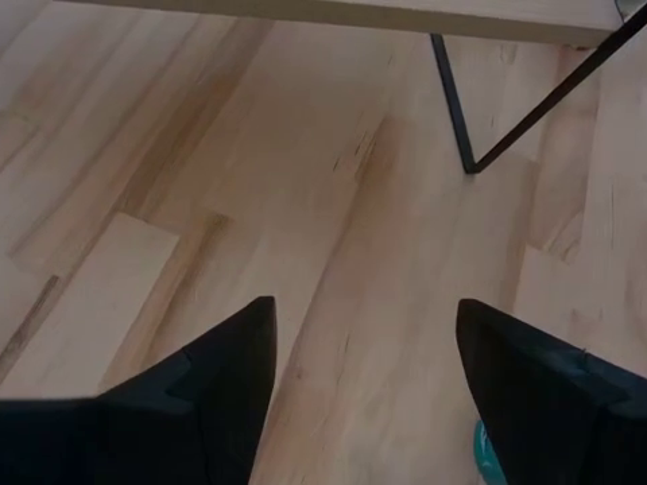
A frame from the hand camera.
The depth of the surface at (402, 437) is 10.5 in.
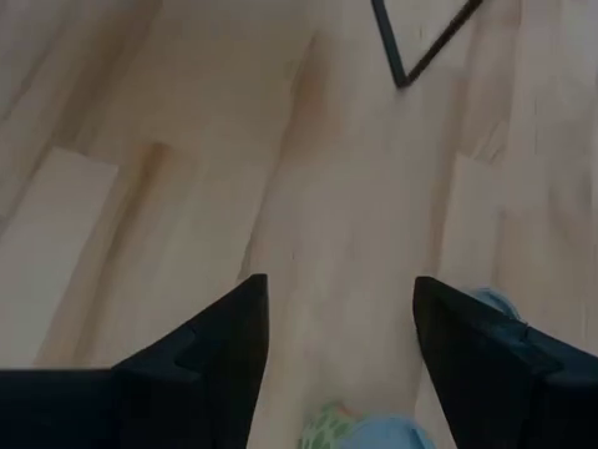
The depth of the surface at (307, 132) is 11.8 in.
